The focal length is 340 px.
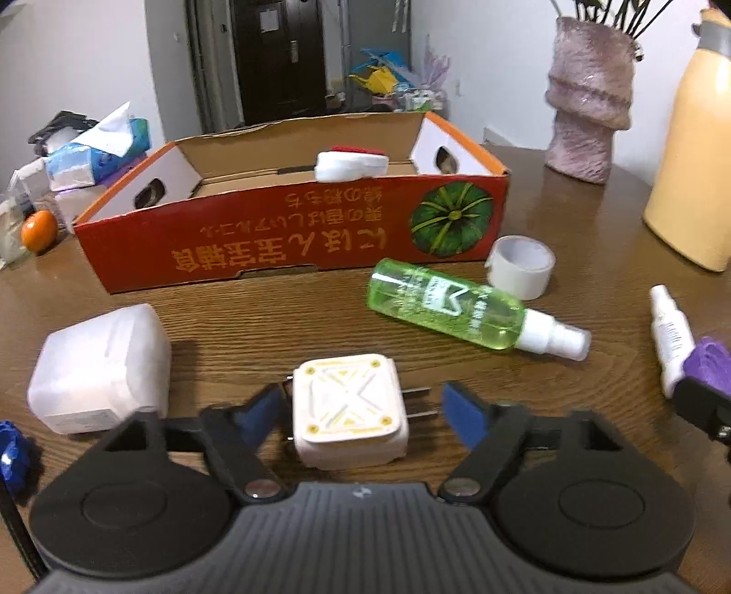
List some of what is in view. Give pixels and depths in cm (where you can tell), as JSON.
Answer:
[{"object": "orange", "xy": [39, 226]}, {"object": "white tape roll", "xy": [521, 265]}, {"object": "small white bottle", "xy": [670, 329]}, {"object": "green spray bottle", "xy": [457, 311], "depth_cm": 17.1}, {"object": "white plastic box", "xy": [98, 370], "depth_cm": 12.6}, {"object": "white square plug adapter", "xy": [350, 402], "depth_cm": 12.6}]

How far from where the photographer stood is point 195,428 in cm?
8.4

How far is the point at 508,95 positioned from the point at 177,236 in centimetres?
125.8

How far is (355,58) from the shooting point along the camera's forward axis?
2209 millimetres

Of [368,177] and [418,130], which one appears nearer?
[368,177]

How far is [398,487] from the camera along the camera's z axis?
0.060m

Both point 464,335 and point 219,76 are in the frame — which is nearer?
point 464,335

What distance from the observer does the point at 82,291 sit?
24.1cm

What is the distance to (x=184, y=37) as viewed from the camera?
2070 mm

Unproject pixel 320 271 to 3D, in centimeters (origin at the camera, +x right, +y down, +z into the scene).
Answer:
(-3.1, -2.4, 24.1)

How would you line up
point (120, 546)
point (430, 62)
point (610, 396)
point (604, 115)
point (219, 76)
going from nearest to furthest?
point (120, 546)
point (610, 396)
point (604, 115)
point (430, 62)
point (219, 76)

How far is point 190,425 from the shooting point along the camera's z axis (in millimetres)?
85

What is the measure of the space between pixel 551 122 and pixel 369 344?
99.5cm

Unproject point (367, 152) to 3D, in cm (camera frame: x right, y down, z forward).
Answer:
(0.2, -12.7, 26.6)

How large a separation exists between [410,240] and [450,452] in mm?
140

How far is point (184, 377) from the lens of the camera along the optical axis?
0.568 feet

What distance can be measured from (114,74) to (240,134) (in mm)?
2586

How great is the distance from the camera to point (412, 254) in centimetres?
23.5
